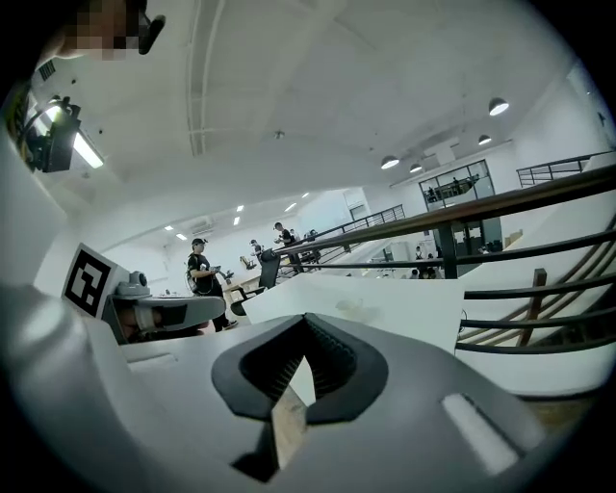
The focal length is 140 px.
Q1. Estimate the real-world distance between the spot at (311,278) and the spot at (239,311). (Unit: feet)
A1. roughly 3.8 feet

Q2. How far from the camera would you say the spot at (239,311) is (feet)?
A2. roughly 5.2 feet

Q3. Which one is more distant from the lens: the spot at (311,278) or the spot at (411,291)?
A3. the spot at (311,278)

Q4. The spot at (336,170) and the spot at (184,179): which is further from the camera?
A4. the spot at (336,170)

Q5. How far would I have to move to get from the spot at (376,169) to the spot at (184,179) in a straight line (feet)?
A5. roughly 18.7 feet

